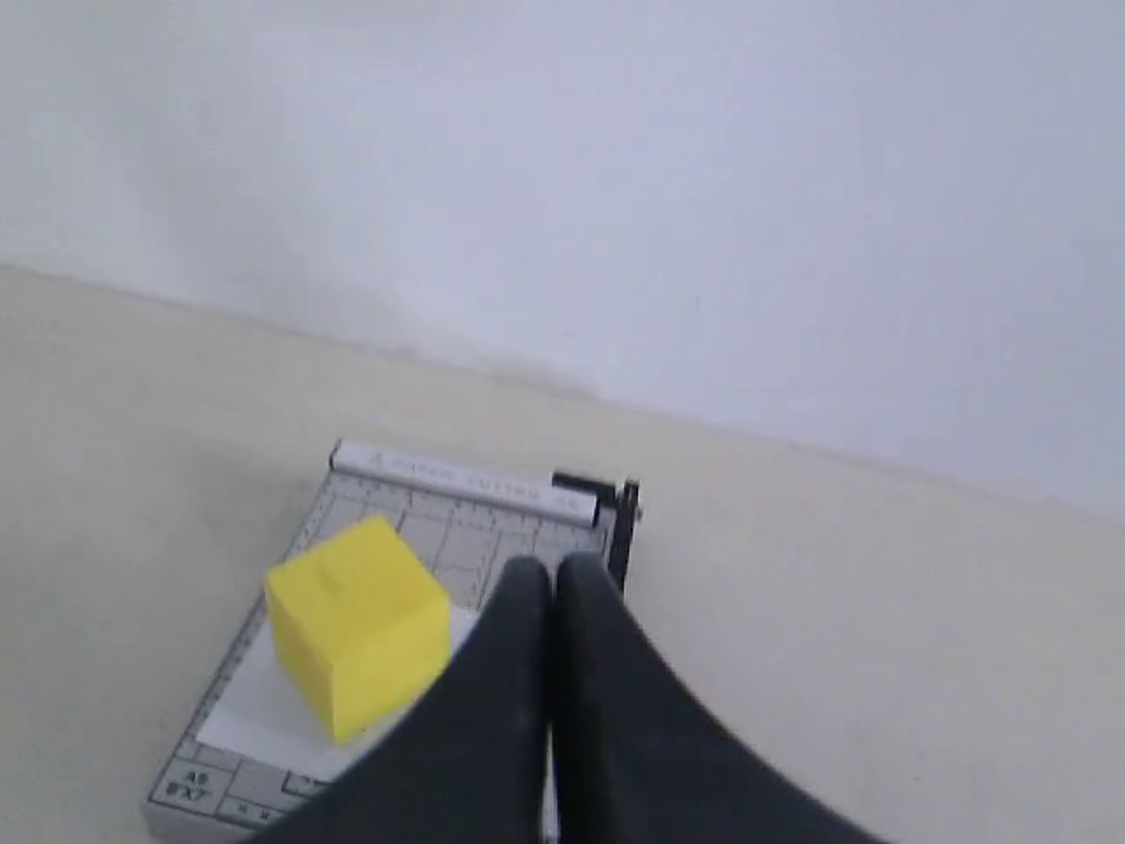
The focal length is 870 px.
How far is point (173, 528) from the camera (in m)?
0.53
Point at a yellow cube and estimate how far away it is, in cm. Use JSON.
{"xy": [357, 611], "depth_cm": 38.6}
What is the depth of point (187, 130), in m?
0.60
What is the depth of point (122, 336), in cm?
67.1
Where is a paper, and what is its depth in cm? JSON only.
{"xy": [259, 720], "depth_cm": 40.6}
